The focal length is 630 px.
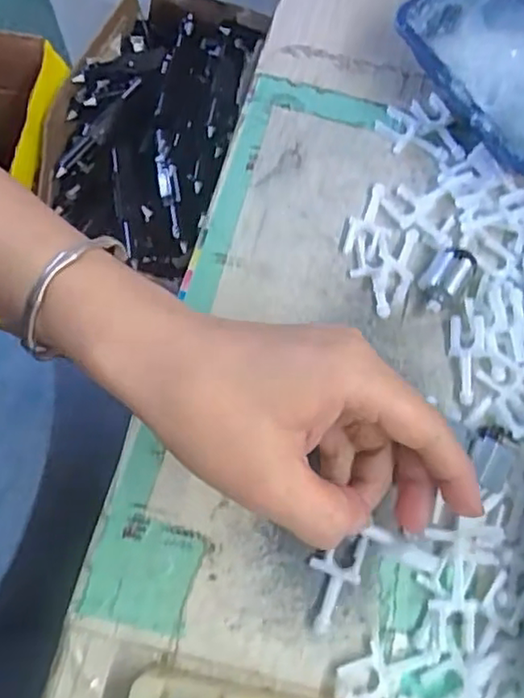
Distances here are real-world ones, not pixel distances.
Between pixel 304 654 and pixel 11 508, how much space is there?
187 mm

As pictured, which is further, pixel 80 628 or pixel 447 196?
pixel 447 196

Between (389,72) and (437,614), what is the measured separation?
0.893ft

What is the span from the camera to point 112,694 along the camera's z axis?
266 mm

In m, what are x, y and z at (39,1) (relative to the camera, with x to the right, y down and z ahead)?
(-0.448, -0.711, 1.286)

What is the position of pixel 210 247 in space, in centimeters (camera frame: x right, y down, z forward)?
(-2.4, -5.1, 31.1)

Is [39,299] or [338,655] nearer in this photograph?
[39,299]

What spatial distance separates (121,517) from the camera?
28.3 centimetres

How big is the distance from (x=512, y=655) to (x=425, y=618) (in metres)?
0.037

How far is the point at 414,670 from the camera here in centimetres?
26.1

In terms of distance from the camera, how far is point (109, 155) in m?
0.647

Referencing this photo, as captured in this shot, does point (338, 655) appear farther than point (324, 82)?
No

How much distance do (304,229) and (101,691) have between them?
0.712ft

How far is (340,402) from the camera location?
20.3cm

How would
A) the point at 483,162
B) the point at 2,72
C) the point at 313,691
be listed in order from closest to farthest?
the point at 313,691 → the point at 483,162 → the point at 2,72

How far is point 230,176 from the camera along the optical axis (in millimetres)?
321

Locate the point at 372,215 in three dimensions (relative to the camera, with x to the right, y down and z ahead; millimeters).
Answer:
(56, -68, 311)

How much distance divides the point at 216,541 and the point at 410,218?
0.576 ft

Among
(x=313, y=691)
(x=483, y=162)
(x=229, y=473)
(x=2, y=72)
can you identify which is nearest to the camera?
(x=229, y=473)

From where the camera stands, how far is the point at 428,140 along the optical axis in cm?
32.1

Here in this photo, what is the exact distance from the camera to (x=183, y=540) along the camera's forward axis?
28.0 cm

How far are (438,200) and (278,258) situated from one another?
0.088 m

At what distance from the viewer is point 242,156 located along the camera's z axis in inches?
12.72
